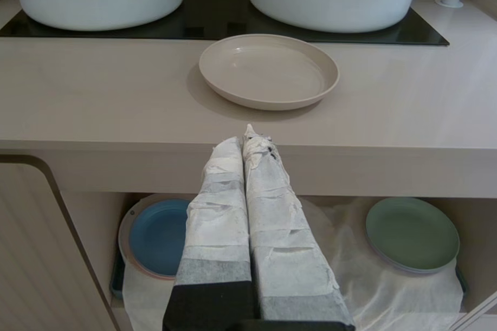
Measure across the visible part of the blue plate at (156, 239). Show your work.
Physical size ~ 16.7 cm
Edges: (153, 273), (161, 201)
Apparent size = sqrt((161 - 153)**2 + (273 - 201)**2) = 72 px
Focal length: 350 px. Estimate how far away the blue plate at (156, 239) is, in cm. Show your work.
Depth = focal length * physical size / apparent size = 350 * 16.7 / 72 = 81.2 cm
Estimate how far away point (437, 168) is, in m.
0.431
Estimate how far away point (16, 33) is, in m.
0.598
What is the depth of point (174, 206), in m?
0.832
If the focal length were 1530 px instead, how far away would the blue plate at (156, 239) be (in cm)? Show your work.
Depth = focal length * physical size / apparent size = 1530 * 16.7 / 72 = 354.9 cm
